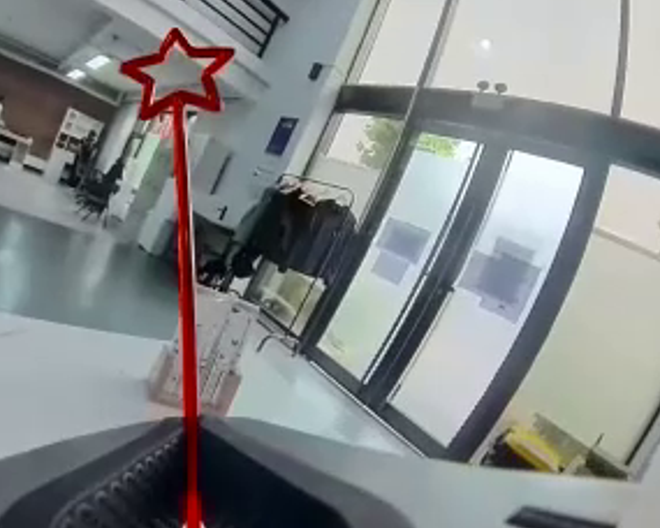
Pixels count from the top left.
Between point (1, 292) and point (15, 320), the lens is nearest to point (15, 320).
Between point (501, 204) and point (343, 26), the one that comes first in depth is point (501, 204).
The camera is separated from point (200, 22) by 3.05 m.
